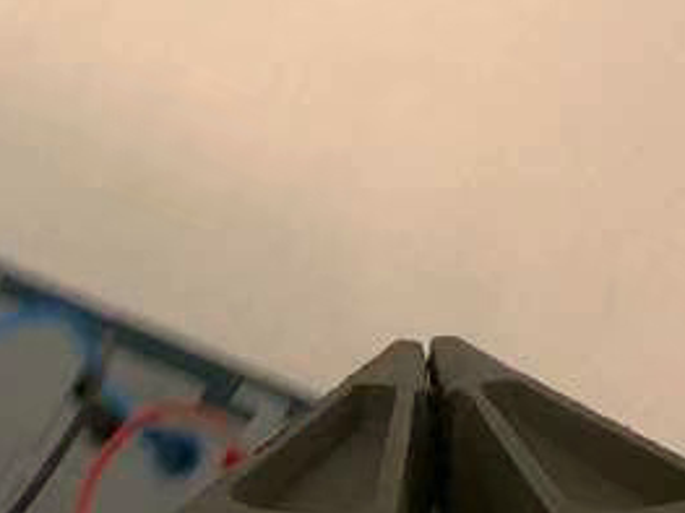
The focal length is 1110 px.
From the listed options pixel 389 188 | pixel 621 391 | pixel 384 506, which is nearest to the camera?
pixel 384 506

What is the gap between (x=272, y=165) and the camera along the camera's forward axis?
452mm

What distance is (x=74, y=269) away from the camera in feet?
1.44

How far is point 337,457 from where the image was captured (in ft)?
0.33

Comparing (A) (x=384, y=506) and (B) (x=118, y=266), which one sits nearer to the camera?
(A) (x=384, y=506)

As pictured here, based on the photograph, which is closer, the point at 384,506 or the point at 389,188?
the point at 384,506

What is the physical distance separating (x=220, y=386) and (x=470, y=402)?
221mm

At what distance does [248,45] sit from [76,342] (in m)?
0.18

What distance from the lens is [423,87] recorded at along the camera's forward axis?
463 millimetres

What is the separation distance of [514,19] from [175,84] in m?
0.15

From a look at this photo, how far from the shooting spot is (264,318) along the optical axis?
1.404 feet

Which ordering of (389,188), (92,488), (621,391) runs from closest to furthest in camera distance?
(92,488) < (621,391) < (389,188)

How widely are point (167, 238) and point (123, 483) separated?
14.1 centimetres

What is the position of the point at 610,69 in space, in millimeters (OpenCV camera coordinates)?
(114, -80, 463)

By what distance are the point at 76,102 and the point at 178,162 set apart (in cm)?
5.4

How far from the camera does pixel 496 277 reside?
42.9cm

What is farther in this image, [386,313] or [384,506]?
[386,313]

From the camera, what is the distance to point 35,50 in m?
0.48

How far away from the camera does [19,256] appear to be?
1.450ft

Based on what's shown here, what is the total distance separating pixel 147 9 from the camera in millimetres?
485

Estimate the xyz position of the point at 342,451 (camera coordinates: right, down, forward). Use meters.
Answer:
(0.000, 0.017, 0.101)

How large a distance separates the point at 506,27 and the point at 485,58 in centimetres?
1.9

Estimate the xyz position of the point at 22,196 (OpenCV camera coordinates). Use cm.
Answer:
(-13.0, -2.5, 45.3)
